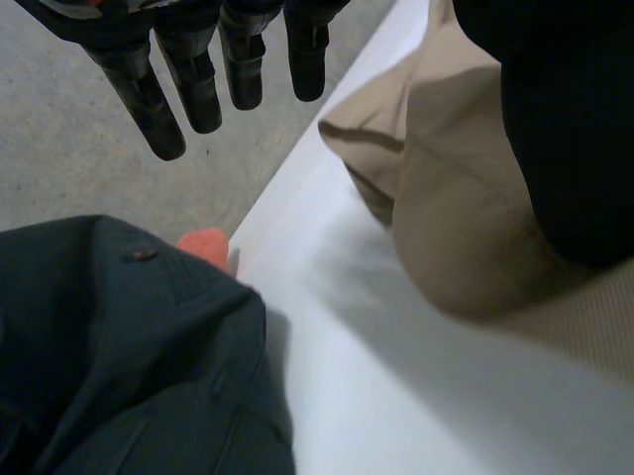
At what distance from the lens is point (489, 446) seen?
121 mm

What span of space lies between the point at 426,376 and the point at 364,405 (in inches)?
1.38

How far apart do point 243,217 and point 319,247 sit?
325 millimetres

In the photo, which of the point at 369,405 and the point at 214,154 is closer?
the point at 369,405

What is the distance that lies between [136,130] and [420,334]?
50.4cm

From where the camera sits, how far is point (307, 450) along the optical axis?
18.6cm

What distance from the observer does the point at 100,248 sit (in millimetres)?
275

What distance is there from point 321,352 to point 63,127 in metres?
0.484

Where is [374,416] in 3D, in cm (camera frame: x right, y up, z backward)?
(2.4, -7.5, -16.5)

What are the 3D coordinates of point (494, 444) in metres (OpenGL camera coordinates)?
(0.055, -0.064, -0.121)

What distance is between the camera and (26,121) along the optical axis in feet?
1.600

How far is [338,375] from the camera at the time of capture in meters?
0.199

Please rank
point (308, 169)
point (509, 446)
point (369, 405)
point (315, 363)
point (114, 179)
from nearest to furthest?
point (509, 446), point (369, 405), point (315, 363), point (308, 169), point (114, 179)

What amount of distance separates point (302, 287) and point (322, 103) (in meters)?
0.403

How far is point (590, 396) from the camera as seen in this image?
0.108 meters

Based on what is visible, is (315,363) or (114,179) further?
(114,179)

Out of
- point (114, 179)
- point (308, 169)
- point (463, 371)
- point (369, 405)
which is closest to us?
point (463, 371)

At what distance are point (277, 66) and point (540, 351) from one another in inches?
21.68

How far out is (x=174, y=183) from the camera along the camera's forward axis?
22.10 inches

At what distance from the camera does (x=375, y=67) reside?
475 mm

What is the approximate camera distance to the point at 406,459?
0.464ft

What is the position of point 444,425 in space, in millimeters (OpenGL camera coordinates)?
(45, -66, -138)

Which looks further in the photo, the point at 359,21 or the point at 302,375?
the point at 359,21
